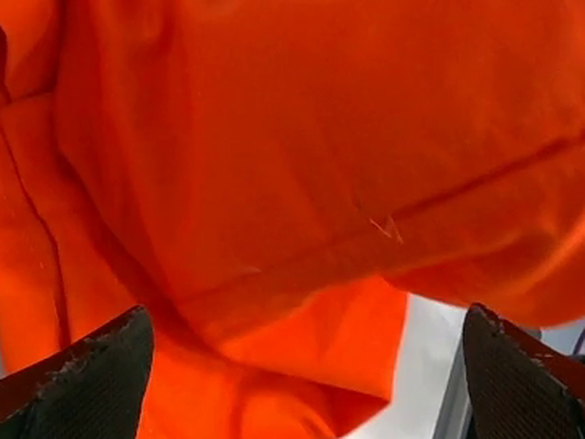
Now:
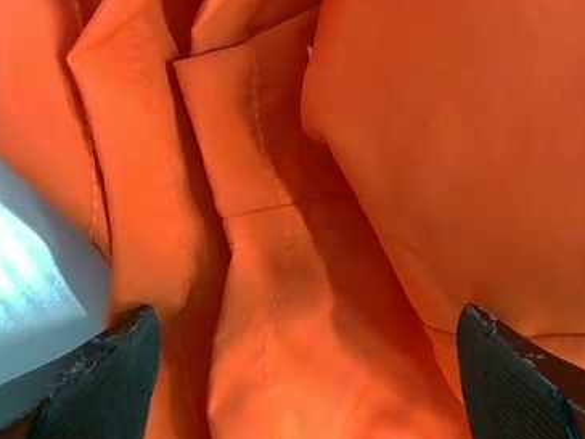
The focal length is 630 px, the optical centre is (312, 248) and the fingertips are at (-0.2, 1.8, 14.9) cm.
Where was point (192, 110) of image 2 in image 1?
[12, 145]
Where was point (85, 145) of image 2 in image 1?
out of view
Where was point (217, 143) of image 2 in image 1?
[42, 167]
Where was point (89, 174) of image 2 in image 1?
out of view
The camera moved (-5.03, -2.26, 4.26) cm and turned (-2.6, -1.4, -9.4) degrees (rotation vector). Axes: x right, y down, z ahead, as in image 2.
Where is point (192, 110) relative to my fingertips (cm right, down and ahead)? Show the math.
In image 1: (12, 145)
Lens distortion: small
Without the rotation = (12, 145) rotated by (2.6, 1.4, 9.4) degrees = (51, 70)
Parallax in x = 51 - 192 = -141 px
Pixels from centre = 51 - 312 = -261 px
Depth = (focal length × move right - pixels from centre × move ahead) / parallax = (630 × (-5.03) - (-261) × 4.26) / (-141) = (-3168.9 - (-1111.86)) / (-141) = -2057.04 / (-141) = 14.6 cm
Right of the camera = (x - centre x) × depth / focal length = (192 - 312) × 14.6 / 630 = -2.8 cm
Down from the camera = (y - centre y) × depth / focal length = (110 - 248) × 14.6 / 630 = -3.2 cm
Offset = (right, down, depth) - fingertips = (-2.8, -3.2, 14.6) - (-0.2, 1.8, 14.9) = (-2.6, -5.0, -0.3) cm
Between the fingers? no
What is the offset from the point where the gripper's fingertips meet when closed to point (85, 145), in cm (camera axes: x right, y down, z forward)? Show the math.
In image 1: out of view, so can't triangulate
Depth by eye ≈ 13.0 cm
Right of the camera = (x - centre x) × depth / focal length = (85 - 312) × 13.0 / 630 = -4.7 cm
Down from the camera = (y - centre y) × depth / focal length = (145 - 248) × 13.0 / 630 = -2.1 cm
Offset = (right, down, depth) - fingertips = (-4.7, -2.1, 13.0) - (-0.2, 1.8, 14.9) = (-4.5, -3.9, -1.9) cm
Between the fingers? no
